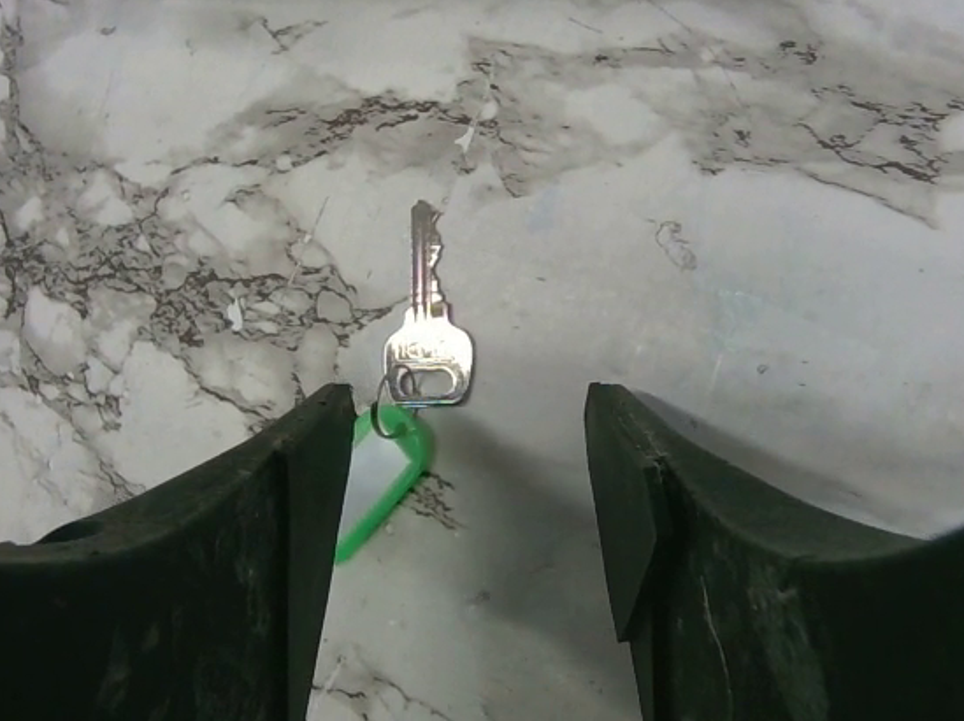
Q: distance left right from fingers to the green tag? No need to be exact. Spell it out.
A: Two centimetres left.
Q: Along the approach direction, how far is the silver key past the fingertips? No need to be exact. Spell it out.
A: Two centimetres.
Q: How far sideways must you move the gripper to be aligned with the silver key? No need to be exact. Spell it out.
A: One centimetre left.
